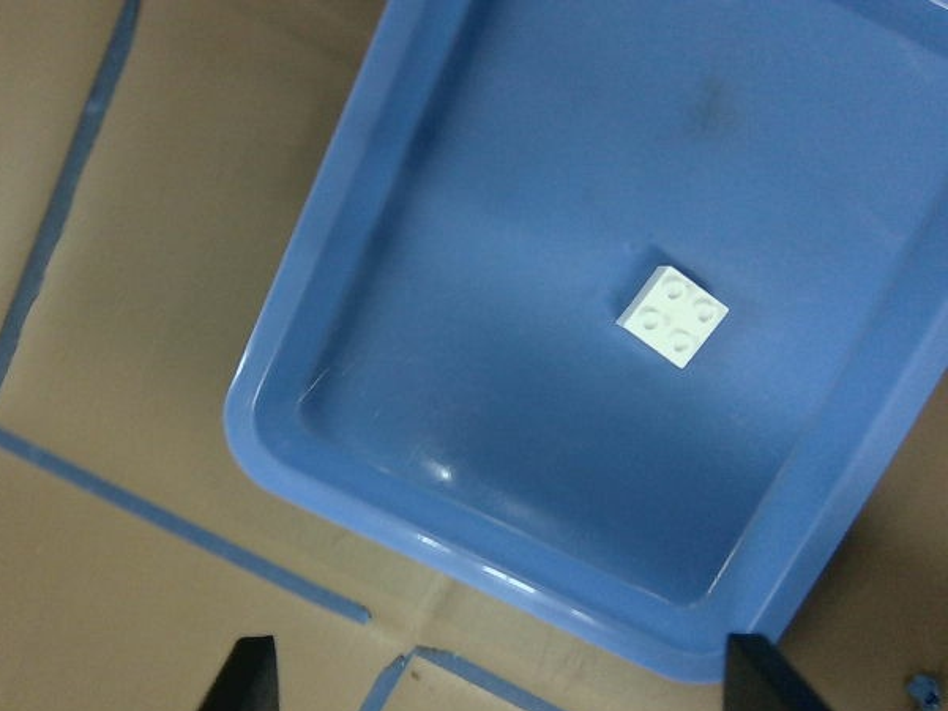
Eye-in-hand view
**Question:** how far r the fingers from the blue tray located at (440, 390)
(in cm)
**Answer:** Around 19.2 cm to the blue tray located at (440, 390).

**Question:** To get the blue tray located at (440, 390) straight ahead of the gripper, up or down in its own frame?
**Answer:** In the gripper's frame, the vertical direction toward the blue tray located at (440, 390) is up.

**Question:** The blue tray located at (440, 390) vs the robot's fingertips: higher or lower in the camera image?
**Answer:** The blue tray located at (440, 390) is higher in the camera image.

